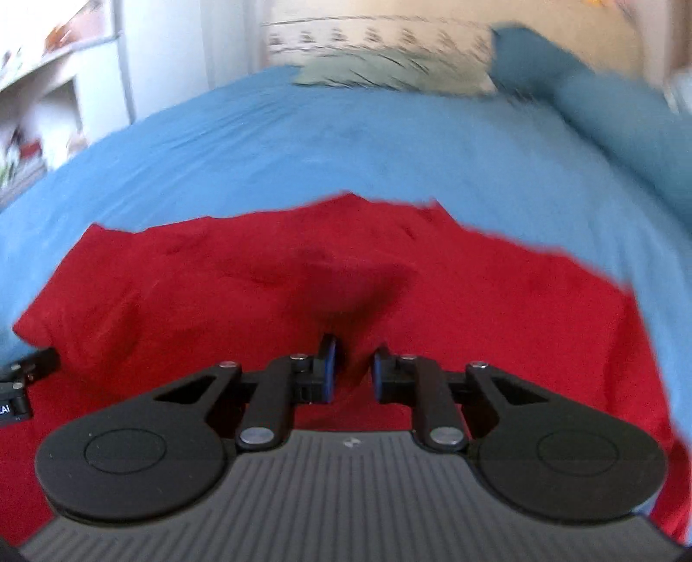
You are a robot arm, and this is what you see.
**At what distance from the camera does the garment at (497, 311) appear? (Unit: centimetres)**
Around 18.3 cm.

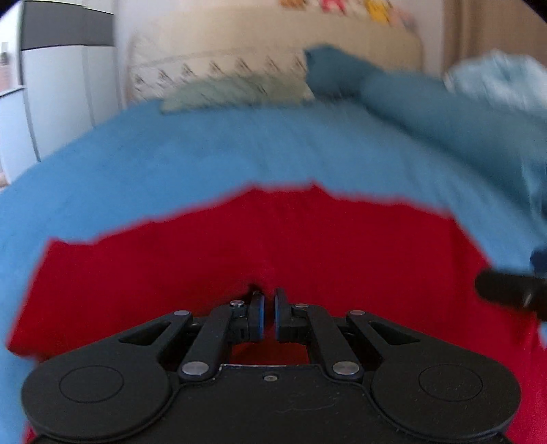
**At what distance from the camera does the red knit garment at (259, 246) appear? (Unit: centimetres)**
Around 23.4 cm.

